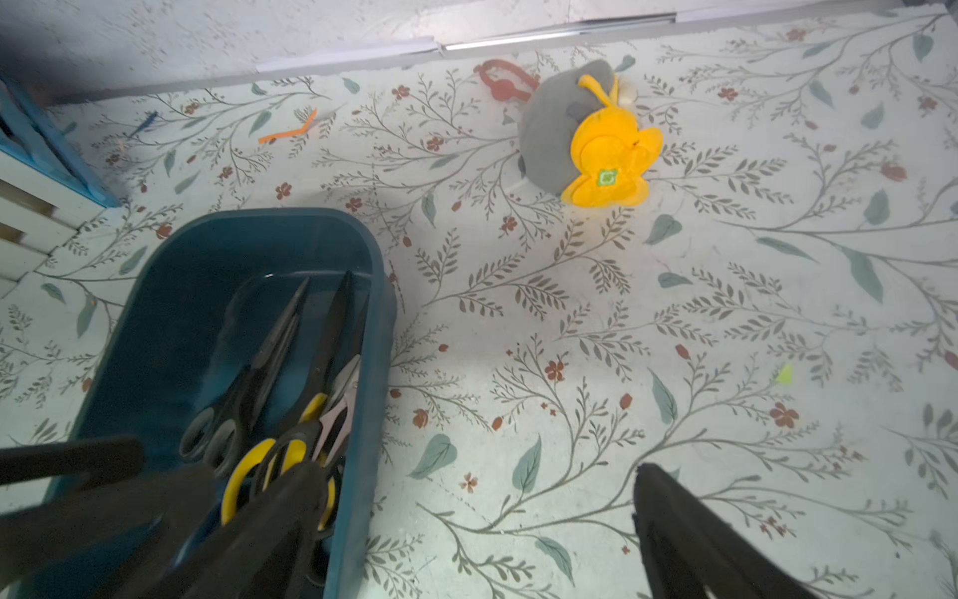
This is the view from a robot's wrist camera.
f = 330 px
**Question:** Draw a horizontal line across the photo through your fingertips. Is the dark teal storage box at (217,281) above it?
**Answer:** Yes.

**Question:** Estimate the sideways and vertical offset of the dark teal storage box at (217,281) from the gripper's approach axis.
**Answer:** In the gripper frame, pointing the fingers straight at the dark teal storage box at (217,281) calls for a shift of 8.0 inches left and 0.8 inches down.

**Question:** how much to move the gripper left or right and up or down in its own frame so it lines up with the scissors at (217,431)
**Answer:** To center the scissors at (217,431) on the tool axis, the gripper moves 6.8 inches left and 3.5 inches down.

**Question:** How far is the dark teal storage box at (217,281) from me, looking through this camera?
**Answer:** From where the picture was taken, the dark teal storage box at (217,281) is about 10.3 inches away.

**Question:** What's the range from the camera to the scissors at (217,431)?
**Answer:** The camera depth at the scissors at (217,431) is 8.7 inches.

